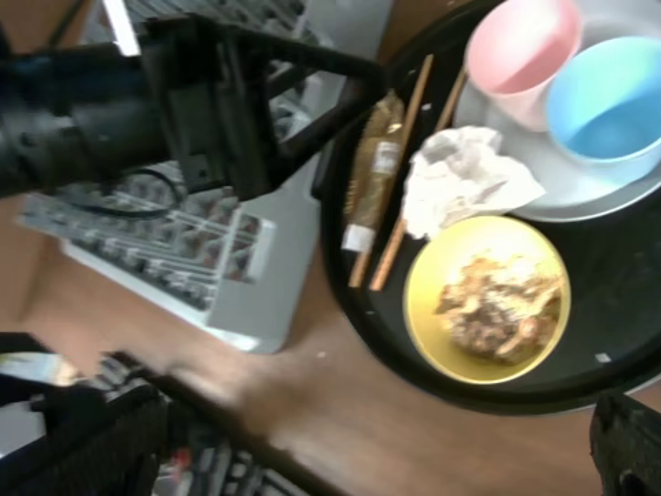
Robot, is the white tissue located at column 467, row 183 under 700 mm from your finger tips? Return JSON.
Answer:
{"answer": true}
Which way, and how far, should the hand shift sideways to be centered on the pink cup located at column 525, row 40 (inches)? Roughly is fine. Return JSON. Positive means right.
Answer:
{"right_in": 4}
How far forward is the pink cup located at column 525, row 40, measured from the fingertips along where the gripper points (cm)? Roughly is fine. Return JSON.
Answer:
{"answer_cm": 27}
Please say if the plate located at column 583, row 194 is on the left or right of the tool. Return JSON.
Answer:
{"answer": "right"}
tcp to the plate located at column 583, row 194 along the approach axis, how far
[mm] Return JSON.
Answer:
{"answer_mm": 255}
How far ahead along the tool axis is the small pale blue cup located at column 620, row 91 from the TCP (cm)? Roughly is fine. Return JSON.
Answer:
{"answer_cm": 23}
